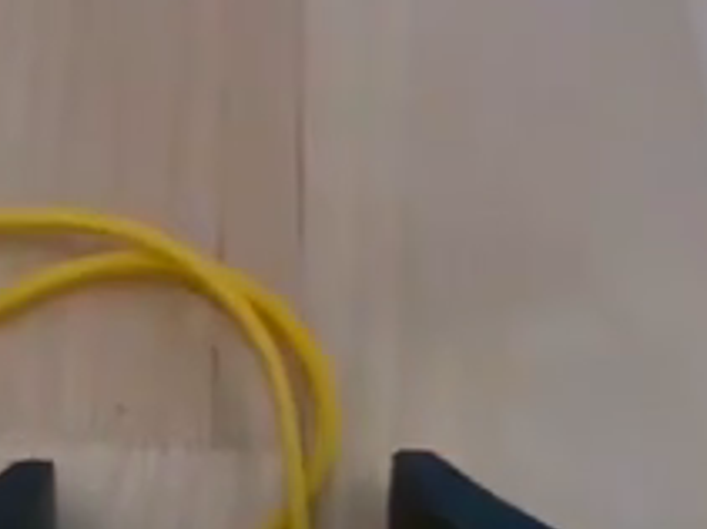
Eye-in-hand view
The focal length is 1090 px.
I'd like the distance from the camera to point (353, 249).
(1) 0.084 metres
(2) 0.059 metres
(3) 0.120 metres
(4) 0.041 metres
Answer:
(3)
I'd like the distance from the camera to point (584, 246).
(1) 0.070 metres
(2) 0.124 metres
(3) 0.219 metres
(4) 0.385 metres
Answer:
(2)
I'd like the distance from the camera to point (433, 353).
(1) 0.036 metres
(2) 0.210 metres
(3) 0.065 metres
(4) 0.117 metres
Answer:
(4)
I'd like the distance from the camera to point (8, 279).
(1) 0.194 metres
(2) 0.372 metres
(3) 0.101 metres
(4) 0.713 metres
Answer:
(3)
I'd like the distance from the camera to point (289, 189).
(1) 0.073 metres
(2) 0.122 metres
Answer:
(2)
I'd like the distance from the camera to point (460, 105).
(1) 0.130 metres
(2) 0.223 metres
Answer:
(1)
